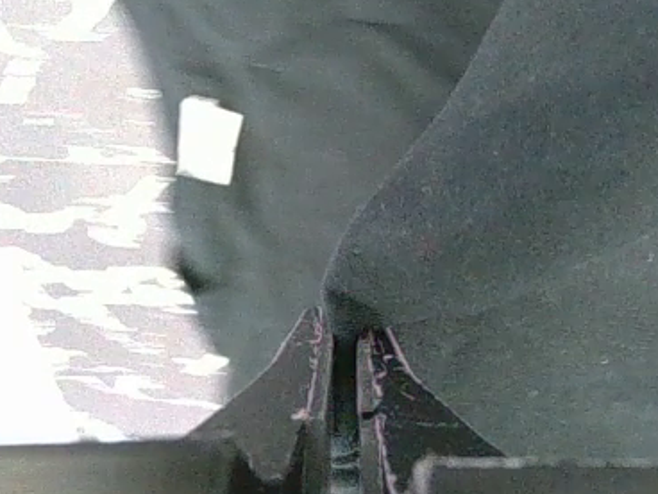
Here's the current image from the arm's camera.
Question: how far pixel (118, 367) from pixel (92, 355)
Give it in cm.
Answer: 2.4 centimeters

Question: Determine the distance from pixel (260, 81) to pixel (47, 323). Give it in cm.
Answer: 27.3 centimeters

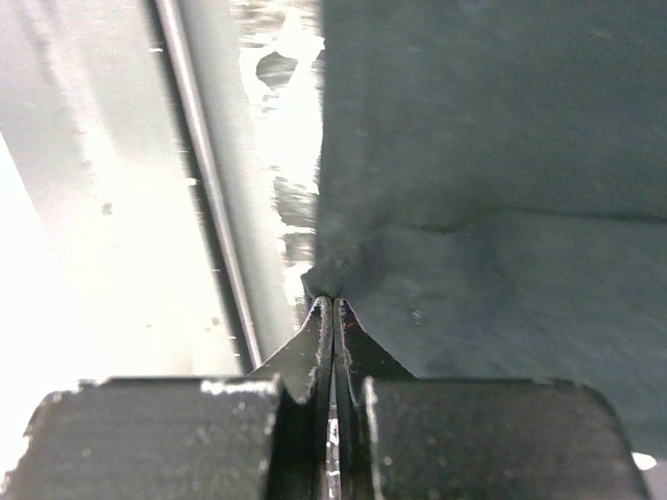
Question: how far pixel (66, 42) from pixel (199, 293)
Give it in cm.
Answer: 14.2 centimeters

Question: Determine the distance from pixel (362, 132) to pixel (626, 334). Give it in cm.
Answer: 14.5 centimeters

